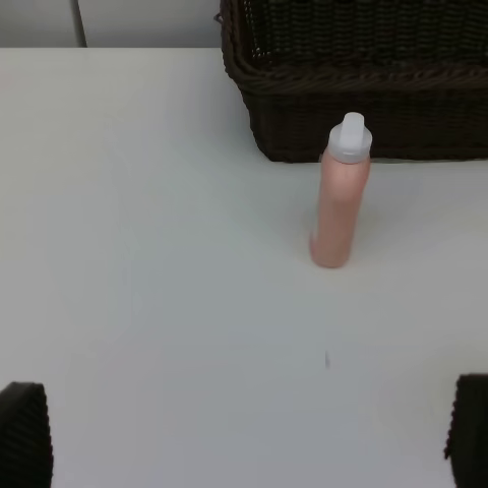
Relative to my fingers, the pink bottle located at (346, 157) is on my right.
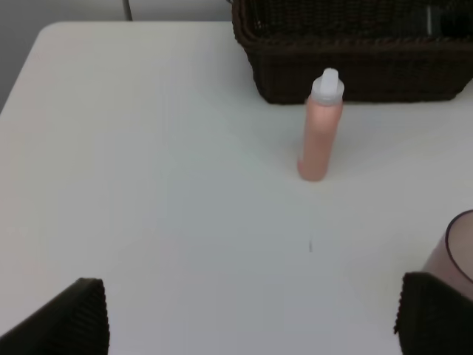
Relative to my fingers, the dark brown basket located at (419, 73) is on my right.
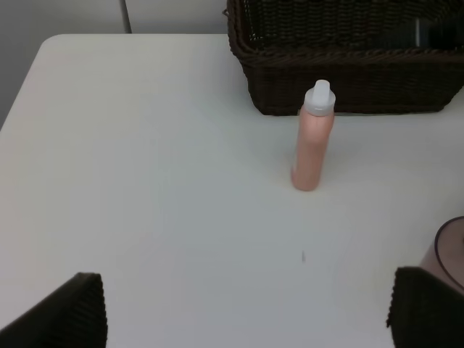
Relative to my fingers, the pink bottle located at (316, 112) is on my right.
